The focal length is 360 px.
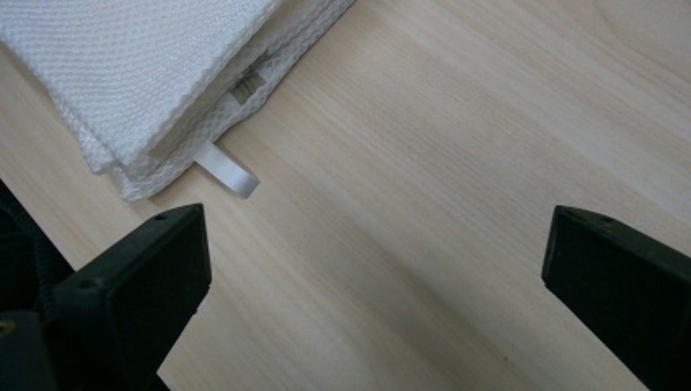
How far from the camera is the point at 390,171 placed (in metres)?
0.154

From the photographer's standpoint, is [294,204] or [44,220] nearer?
[294,204]

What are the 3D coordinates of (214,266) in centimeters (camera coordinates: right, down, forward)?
(-5.9, 3.2, 16.1)

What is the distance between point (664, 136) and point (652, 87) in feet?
0.067

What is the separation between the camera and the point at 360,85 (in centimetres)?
16.3

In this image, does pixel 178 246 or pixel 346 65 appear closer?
pixel 178 246

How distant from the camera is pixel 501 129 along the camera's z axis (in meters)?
0.148

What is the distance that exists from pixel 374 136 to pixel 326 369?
0.101 meters

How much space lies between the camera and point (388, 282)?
14.6 cm

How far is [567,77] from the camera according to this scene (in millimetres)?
147

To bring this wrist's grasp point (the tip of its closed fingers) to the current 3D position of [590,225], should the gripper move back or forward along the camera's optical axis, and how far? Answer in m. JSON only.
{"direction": "back", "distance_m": 0.036}

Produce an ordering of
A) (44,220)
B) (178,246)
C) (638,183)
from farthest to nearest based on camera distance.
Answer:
(44,220)
(638,183)
(178,246)

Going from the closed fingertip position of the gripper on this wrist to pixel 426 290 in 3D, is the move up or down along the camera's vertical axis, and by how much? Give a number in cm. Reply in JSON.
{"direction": "down", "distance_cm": 3.2}

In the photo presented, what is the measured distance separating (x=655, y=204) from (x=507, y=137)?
0.059m

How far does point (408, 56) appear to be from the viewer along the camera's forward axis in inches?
6.34

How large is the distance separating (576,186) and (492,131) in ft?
0.127

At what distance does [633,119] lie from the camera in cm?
14.0

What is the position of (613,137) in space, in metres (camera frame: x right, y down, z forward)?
(0.107, -0.023, 0.140)

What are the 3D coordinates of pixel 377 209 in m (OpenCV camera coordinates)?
(0.014, 0.006, 0.152)

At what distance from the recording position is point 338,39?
169 mm

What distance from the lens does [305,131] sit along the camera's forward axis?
0.164m

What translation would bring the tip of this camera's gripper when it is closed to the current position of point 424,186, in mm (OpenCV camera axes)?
(25, -10, 37)

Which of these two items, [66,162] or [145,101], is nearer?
[145,101]

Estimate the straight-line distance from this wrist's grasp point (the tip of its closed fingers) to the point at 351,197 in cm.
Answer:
4.3

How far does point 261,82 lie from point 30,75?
0.148 meters

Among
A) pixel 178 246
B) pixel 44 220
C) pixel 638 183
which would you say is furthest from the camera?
pixel 44 220

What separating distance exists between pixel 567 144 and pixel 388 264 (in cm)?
8.8
